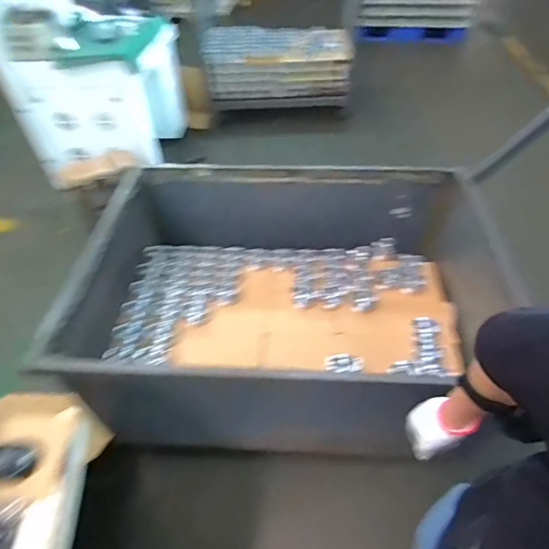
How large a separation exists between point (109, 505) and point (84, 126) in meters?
1.81

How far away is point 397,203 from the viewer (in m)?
1.36

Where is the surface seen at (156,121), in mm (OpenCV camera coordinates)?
(-687, -896, 2281)

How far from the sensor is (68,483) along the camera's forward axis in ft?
2.13

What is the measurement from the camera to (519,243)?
1.50 meters

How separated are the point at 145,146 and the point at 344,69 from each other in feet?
4.67

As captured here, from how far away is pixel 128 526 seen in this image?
128.2 centimetres

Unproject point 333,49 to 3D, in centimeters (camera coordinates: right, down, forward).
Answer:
(38.6, -147.9, 256.8)

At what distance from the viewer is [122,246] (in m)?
1.65

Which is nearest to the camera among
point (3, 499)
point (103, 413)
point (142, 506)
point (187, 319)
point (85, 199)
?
point (3, 499)

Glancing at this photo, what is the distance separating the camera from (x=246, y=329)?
3.797ft

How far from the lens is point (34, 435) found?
0.69 meters

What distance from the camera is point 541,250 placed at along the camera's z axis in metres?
1.45

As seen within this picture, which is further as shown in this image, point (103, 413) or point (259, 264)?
point (259, 264)

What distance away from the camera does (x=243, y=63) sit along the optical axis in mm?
2579

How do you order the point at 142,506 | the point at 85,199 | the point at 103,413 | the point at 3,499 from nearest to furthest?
1. the point at 3,499
2. the point at 103,413
3. the point at 142,506
4. the point at 85,199

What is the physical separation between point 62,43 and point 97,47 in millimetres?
166

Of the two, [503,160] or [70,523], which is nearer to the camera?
[70,523]

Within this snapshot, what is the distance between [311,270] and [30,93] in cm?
170.2

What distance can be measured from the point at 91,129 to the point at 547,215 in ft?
7.03

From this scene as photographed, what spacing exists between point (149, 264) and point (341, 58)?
2.00 metres

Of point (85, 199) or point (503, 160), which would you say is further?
point (85, 199)

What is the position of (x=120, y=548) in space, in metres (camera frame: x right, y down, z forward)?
(-0.491, 0.872, 1.242)
